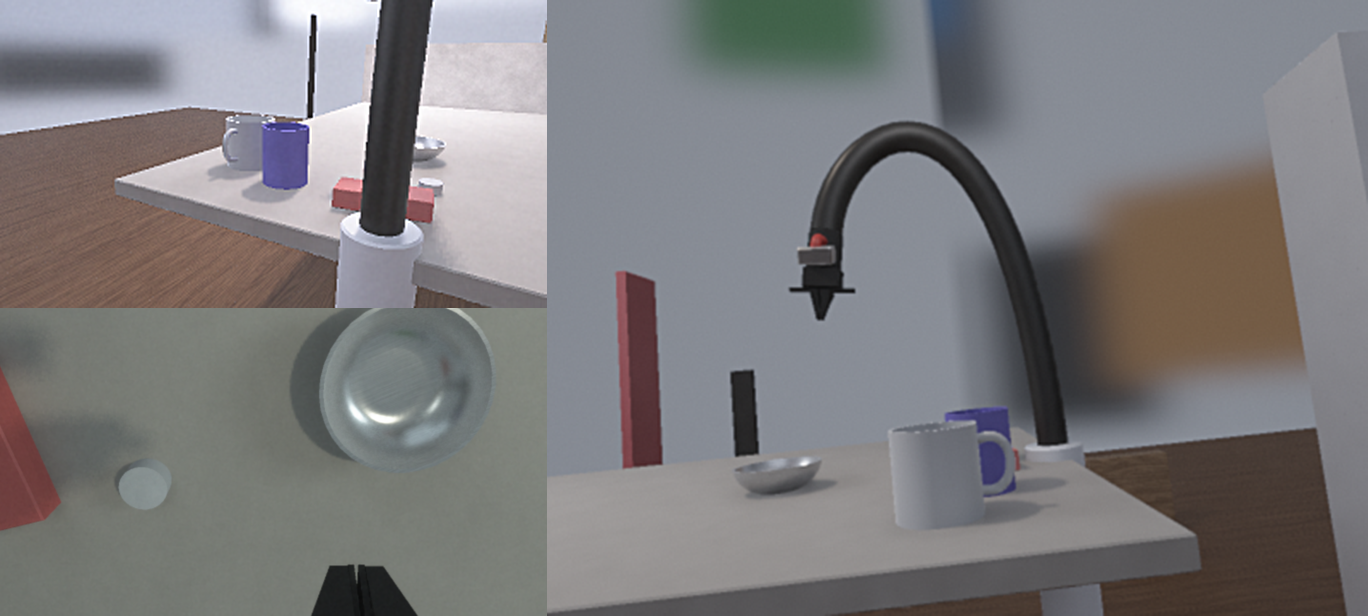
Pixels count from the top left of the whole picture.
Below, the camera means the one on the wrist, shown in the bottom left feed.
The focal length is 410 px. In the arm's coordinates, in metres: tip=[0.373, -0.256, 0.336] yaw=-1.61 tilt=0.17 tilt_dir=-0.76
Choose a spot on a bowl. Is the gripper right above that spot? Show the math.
Bowl: at (407, 384)
Going straight down, the gripper lands at: (289, 362)
Offset right in the picture ~ 0.092 m
Offset up in the picture ~ -0.018 m
Picture right, in the arm's axes = (cos(yaw), sin(yaw)) = (cos(-1.61), sin(-1.61)) = (-0.039, -0.999)
Picture up, in the arm's axes = (-sin(yaw), cos(yaw)) = (0.999, -0.039)
Move = offset right * picture right + offset up * picture up = 0.092 * (-0.039, -0.999) + (-0.018) * (0.999, -0.039) = (-0.022, -0.091) m
Target = tip + move = (0.373, -0.256) + (-0.022, -0.091) = (0.351, -0.347) m
Length of the move = sqrt((-0.022)**2 + (-0.091)**2) = 0.094 m
Lined up (within 0.02 m)? 0.094 >= 0.02, so no
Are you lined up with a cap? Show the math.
Cap: at (144, 483)
Going straight down, the gripper lands at: (289, 362)
Offset right in the picture ~ -0.114 m
Offset up in the picture ~ -0.088 m
Picture right, in the arm's axes = (cos(yaw), sin(yaw)) = (cos(-1.61), sin(-1.61)) = (-0.039, -0.999)
Picture up, in the arm's axes = (-sin(yaw), cos(yaw)) = (0.999, -0.039)
Move = offset right * picture right + offset up * picture up = -0.114 * (-0.039, -0.999) + (-0.088) * (0.999, -0.039) = (-0.083, 0.117) m
Target = tip + move = (0.373, -0.256) + (-0.083, 0.117) = (0.290, -0.139) m
Length of the move = sqrt((-0.083)**2 + 0.117**2) = 0.143 m
Lined up (within 0.02 m)? 0.143 >= 0.02, so no
